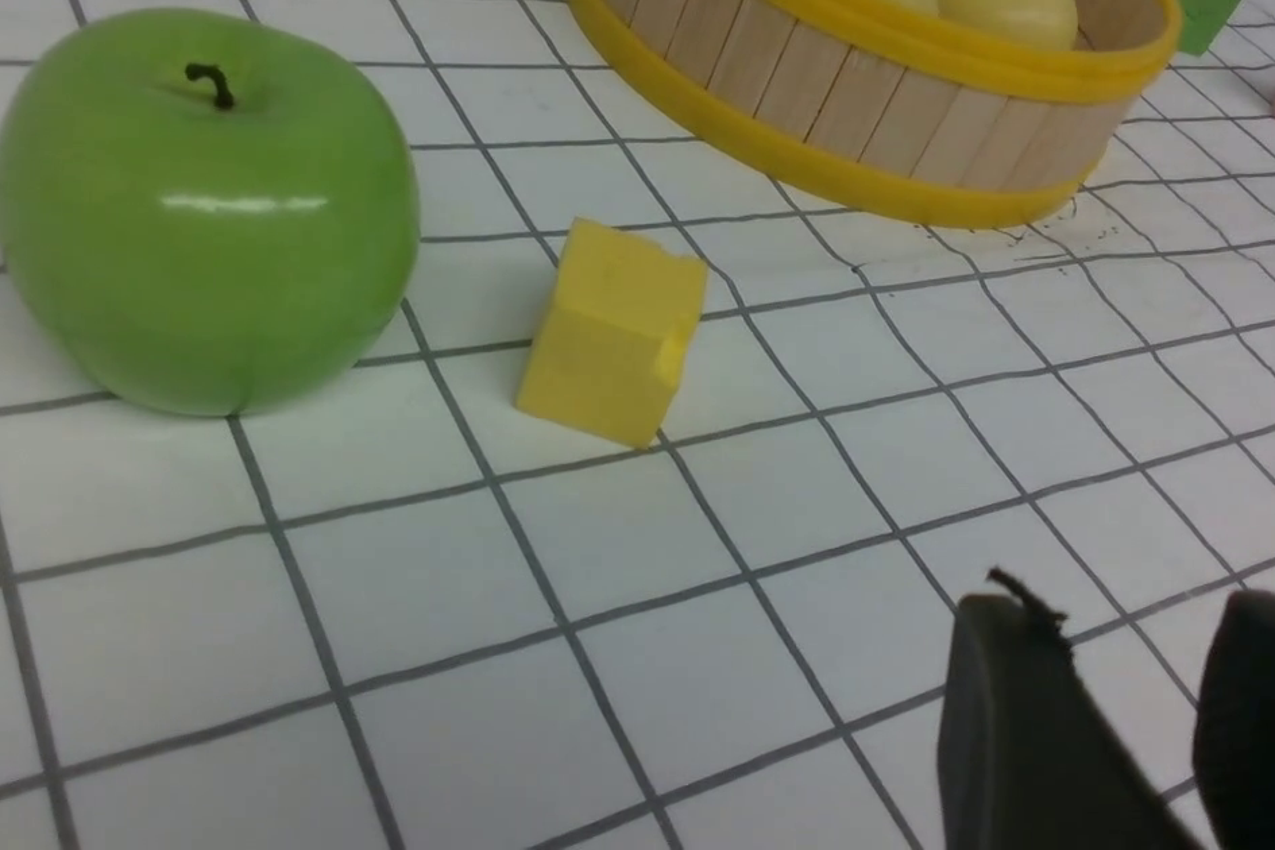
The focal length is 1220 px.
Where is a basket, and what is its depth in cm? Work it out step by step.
Position in the image: (930, 123)
Opposite edges: (601, 53), (1171, 53)
Apparent size = 1171 - 601 = 570 px
Actual size ~ 18.8 cm
Distance = focal length * actual size / apparent size = 1220 * 18.8 / 570 = 40.2 cm
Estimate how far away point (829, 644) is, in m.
0.266
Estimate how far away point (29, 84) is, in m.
0.220
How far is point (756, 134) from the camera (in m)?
0.382
